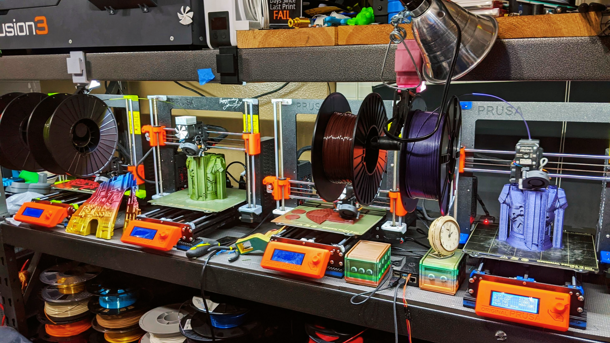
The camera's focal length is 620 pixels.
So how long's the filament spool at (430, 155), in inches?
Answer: 7.7 in
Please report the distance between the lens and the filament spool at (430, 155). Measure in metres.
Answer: 0.986 m
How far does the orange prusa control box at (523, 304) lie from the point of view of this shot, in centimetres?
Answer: 110.3 cm
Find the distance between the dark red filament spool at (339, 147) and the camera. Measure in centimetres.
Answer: 105.0 cm
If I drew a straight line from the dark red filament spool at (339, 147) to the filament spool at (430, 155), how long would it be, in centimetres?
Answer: 15.6 cm
